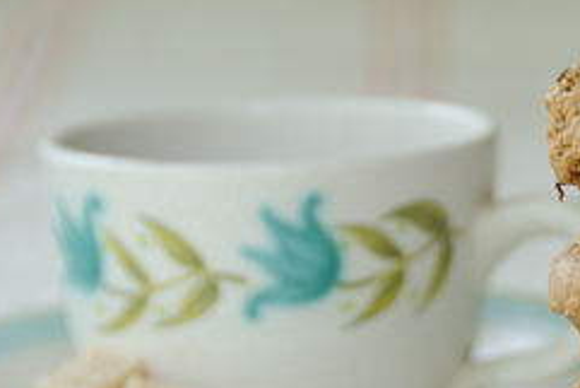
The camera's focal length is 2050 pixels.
Report the depth value at the teacup rim at [114, 160].
[A] 52 inches
[B] 9 inches
[C] 16 inches
[D] 29 inches
-> C
Say the depth of the teacup handle.
[A] 7 inches
[B] 11 inches
[C] 4 inches
[D] 17 inches
-> D
Guess how far the white ceramic teacup is from the lens.
[A] 34 inches
[B] 7 inches
[C] 16 inches
[D] 74 inches
-> C
